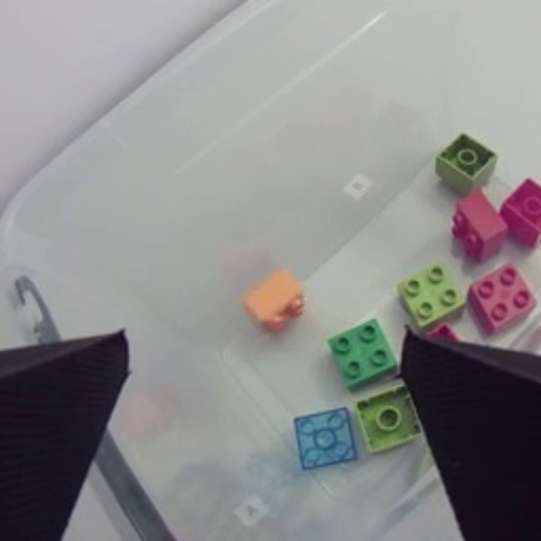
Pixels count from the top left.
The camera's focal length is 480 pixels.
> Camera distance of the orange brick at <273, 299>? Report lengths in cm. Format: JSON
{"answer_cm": 27.9}
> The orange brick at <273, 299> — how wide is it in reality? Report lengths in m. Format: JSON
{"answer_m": 0.035}
